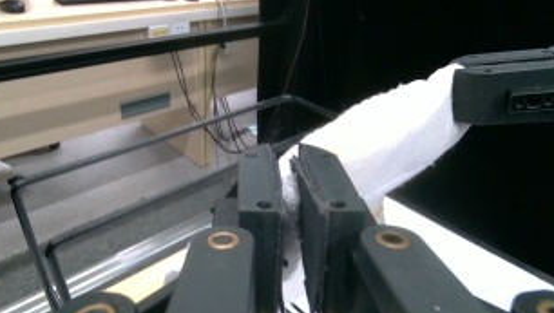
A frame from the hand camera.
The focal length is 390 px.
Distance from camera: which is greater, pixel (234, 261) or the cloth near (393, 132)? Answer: The cloth near (393, 132)
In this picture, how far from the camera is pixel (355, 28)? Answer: 147.4 cm
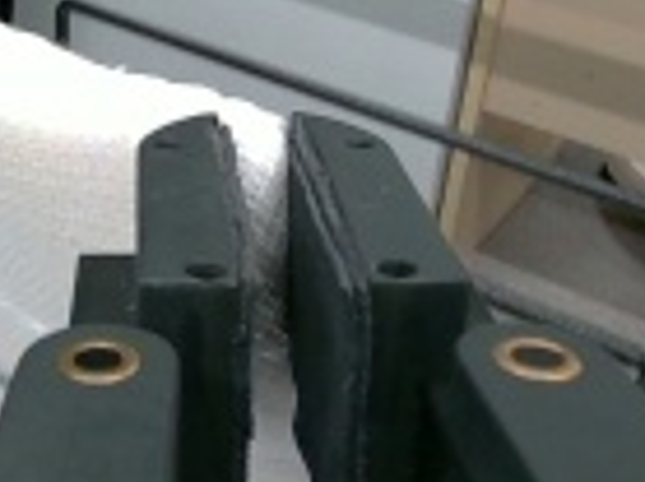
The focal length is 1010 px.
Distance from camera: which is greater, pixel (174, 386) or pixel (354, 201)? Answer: Pixel (354, 201)
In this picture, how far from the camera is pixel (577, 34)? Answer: 140.0 cm
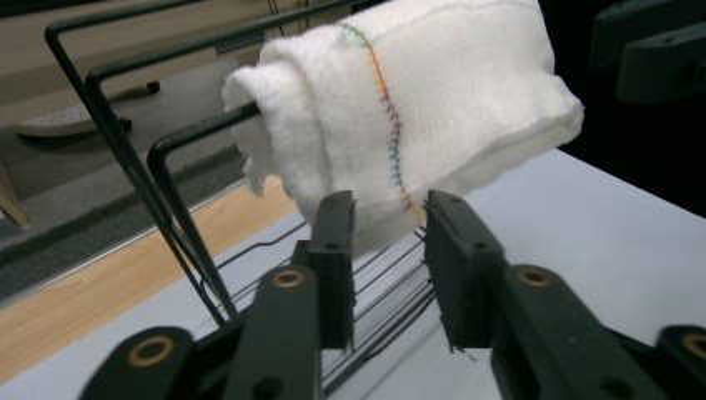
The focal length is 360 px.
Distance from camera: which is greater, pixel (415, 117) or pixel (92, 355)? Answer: Pixel (92, 355)
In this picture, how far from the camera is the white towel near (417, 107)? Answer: 13.2 cm
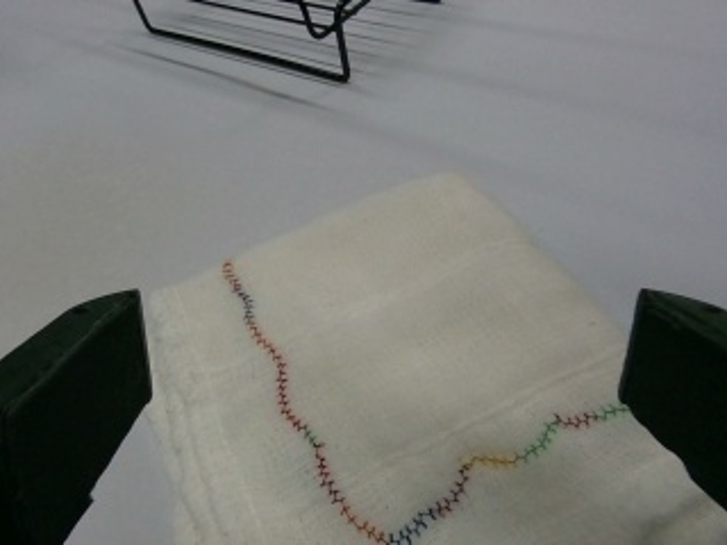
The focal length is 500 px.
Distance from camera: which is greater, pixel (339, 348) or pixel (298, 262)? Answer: Pixel (298, 262)
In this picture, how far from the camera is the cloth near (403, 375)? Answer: 16.3 cm
